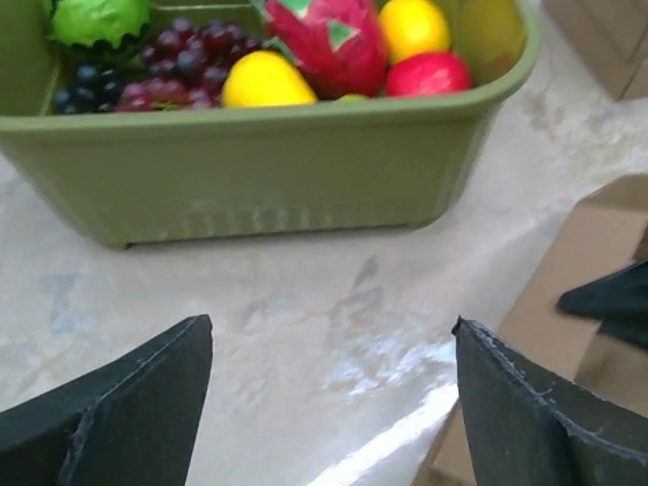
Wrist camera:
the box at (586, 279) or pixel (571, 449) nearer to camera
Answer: pixel (571, 449)
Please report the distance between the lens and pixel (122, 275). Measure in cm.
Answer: roughly 43.9 centimetres
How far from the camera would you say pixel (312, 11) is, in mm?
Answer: roughly 433 millimetres
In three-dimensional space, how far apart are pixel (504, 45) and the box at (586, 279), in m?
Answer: roughly 0.178 metres
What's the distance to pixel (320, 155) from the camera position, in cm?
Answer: roughly 34.1 centimetres
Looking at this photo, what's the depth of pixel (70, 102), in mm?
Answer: roughly 449 millimetres
